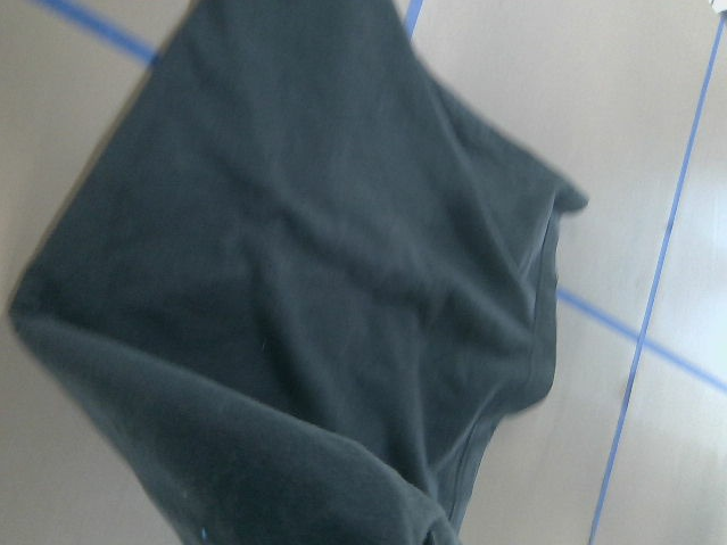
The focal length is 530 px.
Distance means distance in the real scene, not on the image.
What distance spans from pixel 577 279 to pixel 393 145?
0.800ft

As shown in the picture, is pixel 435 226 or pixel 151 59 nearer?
pixel 151 59

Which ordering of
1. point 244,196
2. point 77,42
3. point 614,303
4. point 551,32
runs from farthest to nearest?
point 614,303 > point 551,32 > point 244,196 > point 77,42

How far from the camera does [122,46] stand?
27.7 cm

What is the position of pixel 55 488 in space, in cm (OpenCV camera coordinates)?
(-15.7, 11.0, 26.8)

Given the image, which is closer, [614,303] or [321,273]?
[321,273]

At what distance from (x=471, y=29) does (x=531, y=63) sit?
7.3 centimetres

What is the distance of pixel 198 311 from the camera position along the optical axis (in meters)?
0.301

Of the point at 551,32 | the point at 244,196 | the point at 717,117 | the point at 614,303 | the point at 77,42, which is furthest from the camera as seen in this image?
the point at 717,117

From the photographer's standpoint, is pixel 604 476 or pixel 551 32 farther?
pixel 604 476

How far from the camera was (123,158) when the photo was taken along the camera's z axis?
0.910 ft

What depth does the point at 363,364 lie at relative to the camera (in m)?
0.367

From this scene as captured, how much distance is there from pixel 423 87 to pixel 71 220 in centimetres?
24.8

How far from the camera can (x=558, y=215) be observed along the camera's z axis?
46.8cm

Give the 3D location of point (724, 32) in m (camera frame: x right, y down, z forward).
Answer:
(0.437, -0.291, 0.637)

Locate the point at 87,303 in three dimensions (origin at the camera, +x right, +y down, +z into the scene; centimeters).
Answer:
(-14.1, 1.6, 27.0)

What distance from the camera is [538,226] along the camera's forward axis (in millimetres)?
448

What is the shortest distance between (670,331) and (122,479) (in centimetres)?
57.9

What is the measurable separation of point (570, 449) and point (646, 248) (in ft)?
0.755

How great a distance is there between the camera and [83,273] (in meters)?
0.269

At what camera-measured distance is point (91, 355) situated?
0.255m

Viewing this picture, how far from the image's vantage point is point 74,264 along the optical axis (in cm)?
26.7

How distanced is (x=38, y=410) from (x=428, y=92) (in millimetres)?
313
